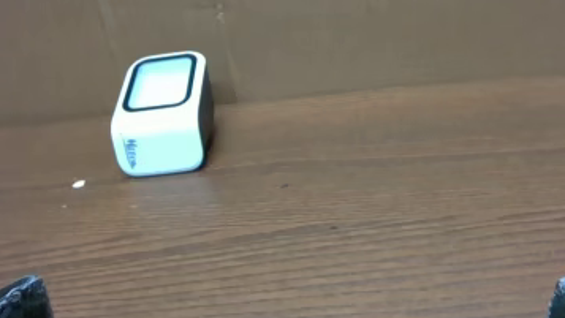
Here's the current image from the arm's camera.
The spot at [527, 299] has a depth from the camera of 31.8 centimetres.
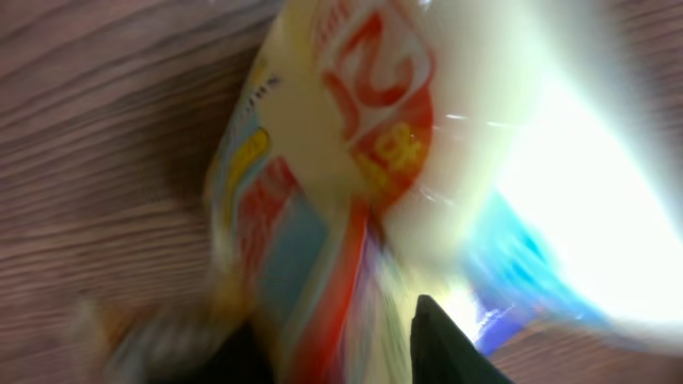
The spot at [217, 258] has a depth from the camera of 22.2 centimetres.
